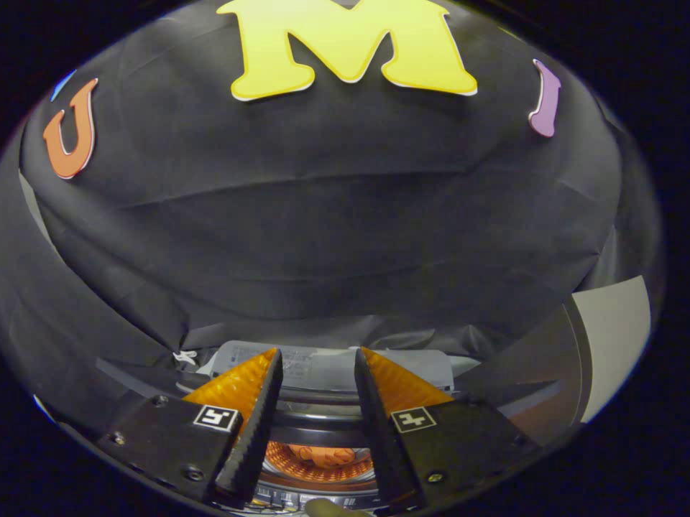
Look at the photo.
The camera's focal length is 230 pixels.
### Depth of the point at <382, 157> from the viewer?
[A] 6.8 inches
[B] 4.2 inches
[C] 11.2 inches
C

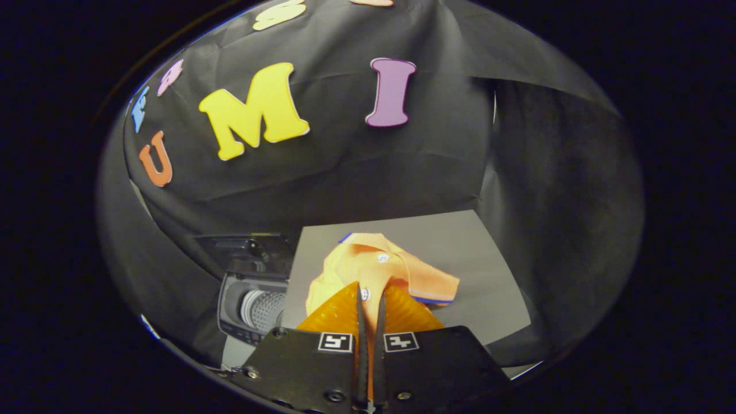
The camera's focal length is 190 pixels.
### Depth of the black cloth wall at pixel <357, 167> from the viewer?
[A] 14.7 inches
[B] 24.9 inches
B

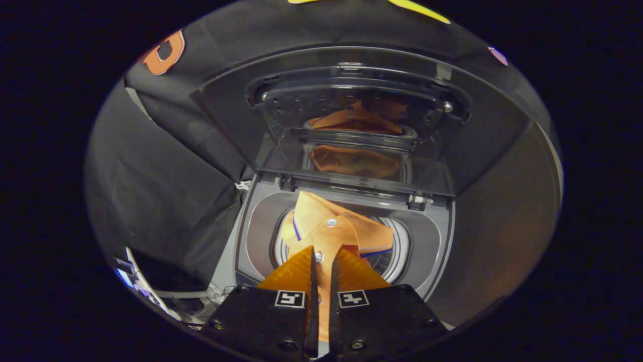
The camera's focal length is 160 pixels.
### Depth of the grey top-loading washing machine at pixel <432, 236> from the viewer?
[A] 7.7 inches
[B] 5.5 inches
A

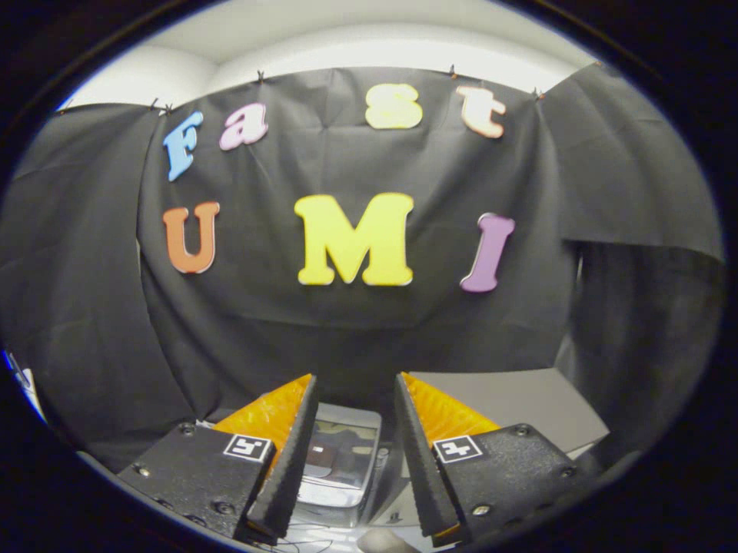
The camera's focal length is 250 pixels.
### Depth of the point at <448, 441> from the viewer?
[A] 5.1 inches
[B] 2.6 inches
B

